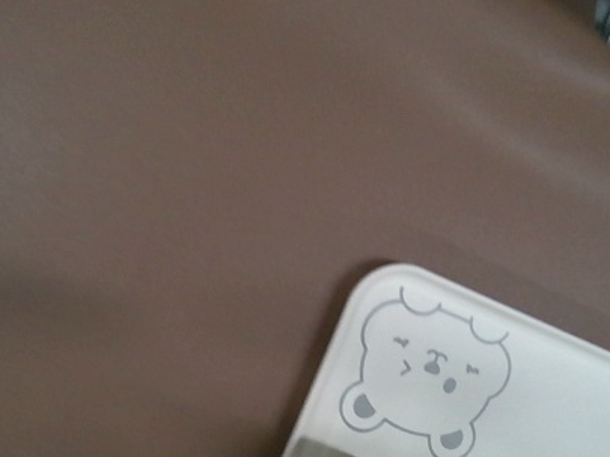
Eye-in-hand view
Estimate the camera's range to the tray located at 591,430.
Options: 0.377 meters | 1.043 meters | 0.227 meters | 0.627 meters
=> 0.377 meters
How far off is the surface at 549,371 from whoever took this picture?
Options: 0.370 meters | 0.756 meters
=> 0.370 meters
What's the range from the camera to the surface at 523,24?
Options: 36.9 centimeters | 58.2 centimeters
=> 36.9 centimeters
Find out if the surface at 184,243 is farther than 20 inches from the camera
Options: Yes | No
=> No
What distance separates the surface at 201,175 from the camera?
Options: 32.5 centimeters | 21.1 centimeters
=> 32.5 centimeters
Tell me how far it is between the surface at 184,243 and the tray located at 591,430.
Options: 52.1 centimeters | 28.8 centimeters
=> 28.8 centimeters
